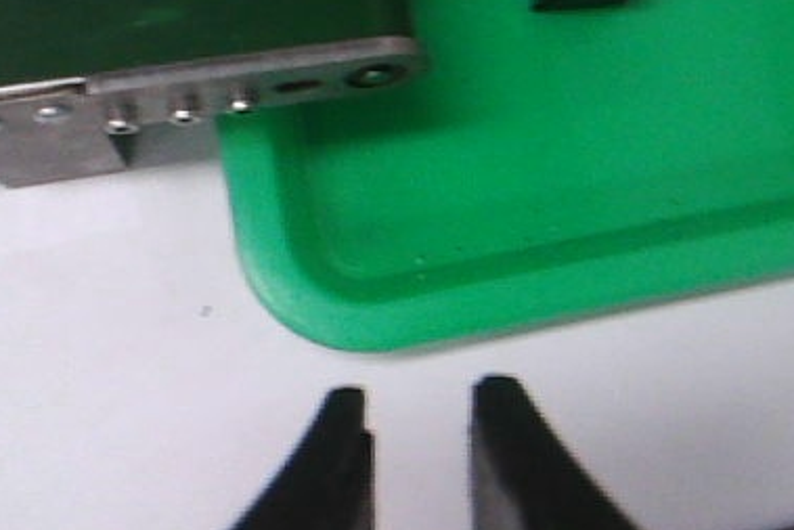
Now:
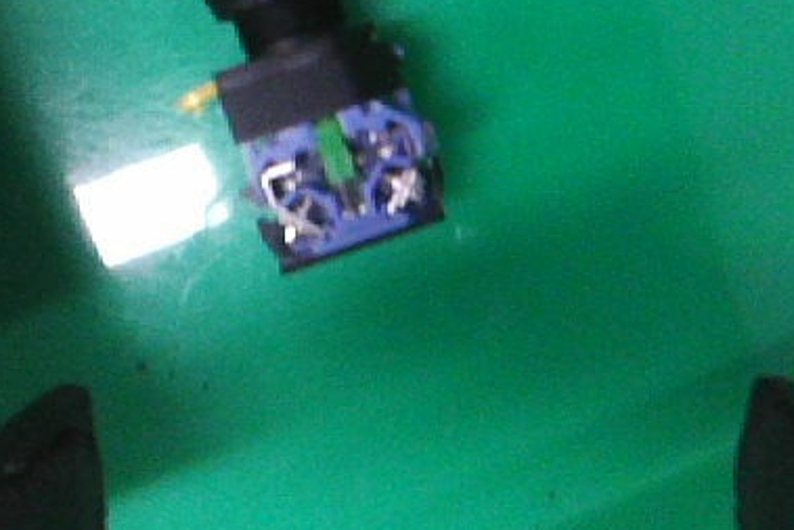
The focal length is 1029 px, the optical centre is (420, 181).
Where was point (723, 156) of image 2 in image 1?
out of view
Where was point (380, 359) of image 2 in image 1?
[576, 91]
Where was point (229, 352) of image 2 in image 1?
[484, 62]
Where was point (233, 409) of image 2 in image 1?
[480, 96]
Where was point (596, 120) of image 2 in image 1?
out of view
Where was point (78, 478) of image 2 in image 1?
on the gripper
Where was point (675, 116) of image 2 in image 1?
out of view
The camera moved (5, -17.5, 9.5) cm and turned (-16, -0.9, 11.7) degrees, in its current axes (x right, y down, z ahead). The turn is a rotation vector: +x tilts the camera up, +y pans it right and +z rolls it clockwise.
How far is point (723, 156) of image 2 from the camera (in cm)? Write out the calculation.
Match in image 1: out of view, so can't triangulate
Depth ≈ 23.9 cm
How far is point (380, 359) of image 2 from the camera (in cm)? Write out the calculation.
Match in image 1: (576, 91)
Lens distortion: small
With the camera's turn undone = (576, 91) rotated by (16, 0.9, -11.7) degrees = (550, -247)
Parallax in y = -247 − 359 = -606 px
Pixels from centre = -247 − 181 = -428 px
Depth = (focal length × move down − pixels from centre × move ahead) ÷ parallax = (1029 × (-17.5) − (-428) × 9.5) ÷ (-606) = (-18007.5 − (-4066)) ÷ (-606) = -13941.5 ÷ (-606) = 23.0 cm
